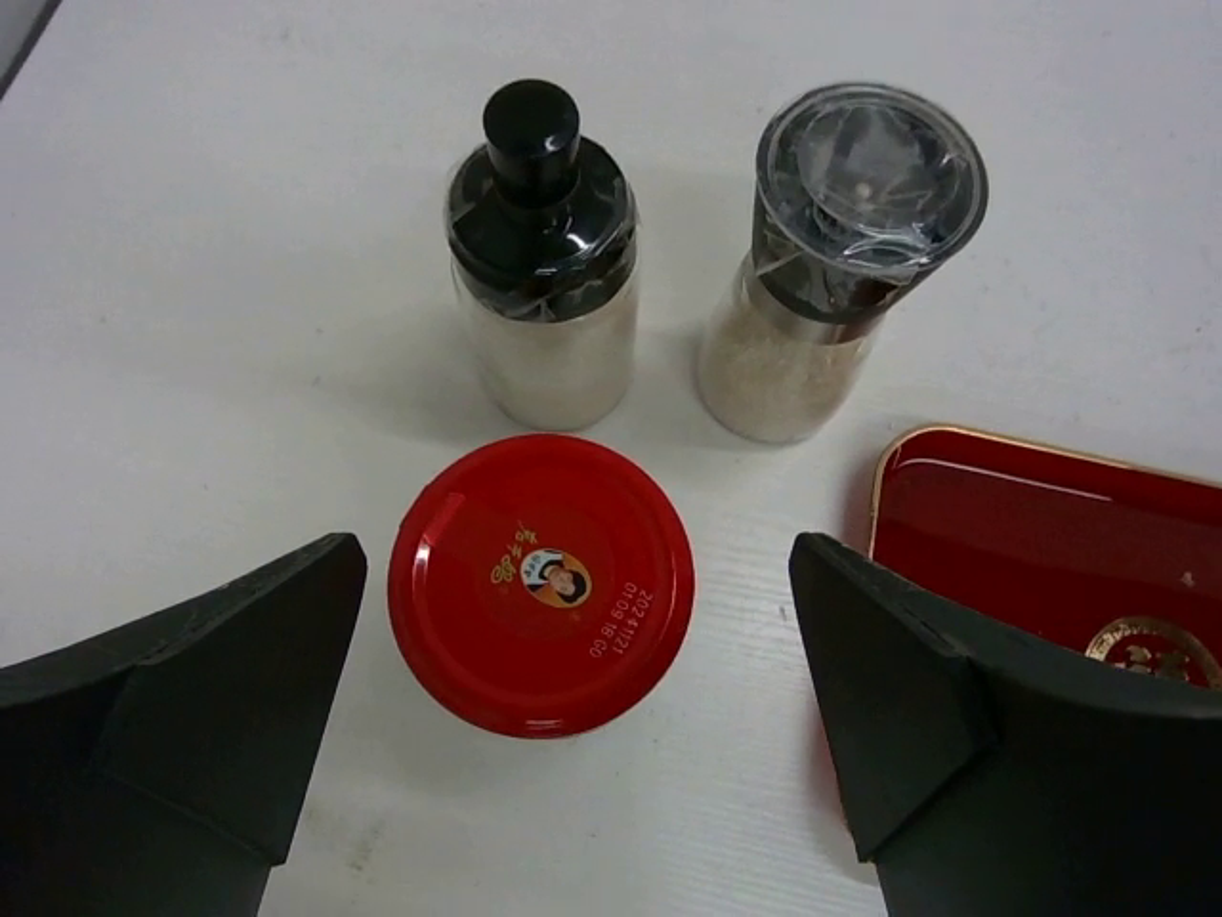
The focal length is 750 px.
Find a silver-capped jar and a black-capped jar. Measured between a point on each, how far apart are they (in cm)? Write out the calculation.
Silver-capped jar: pixel (871, 182), depth ≈ 19.7 cm
Black-capped jar: pixel (541, 209), depth ≈ 20.6 cm
Offset in the image plane ≈ 8.9 cm
Depth offset = 20.6 − 19.7 = 0.9 cm
Total distance = √(offset in the image plane² + depth offset²) = √(8.9² + 0.9²) = 8.9 cm
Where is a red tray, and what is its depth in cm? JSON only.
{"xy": [1089, 553], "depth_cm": 29.6}
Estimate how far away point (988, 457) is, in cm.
30.1
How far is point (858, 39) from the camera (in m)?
0.388
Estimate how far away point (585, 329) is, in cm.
24.0
